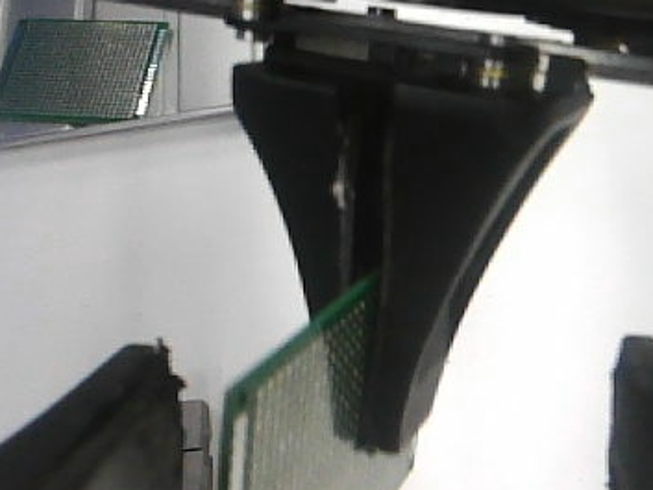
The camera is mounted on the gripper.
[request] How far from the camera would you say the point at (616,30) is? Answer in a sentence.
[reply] It's 126 millimetres away.
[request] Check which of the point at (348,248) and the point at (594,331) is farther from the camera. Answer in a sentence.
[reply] It's the point at (594,331).
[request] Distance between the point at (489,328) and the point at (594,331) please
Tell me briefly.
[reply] approx 40 millimetres
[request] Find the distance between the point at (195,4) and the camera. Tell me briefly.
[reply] Close to 158 millimetres.
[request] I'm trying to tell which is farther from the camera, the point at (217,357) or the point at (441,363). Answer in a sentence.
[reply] The point at (217,357) is the more distant one.
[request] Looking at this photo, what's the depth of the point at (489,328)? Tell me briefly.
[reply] 355 millimetres from the camera.
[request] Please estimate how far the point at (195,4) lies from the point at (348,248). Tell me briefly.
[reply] ~51 millimetres
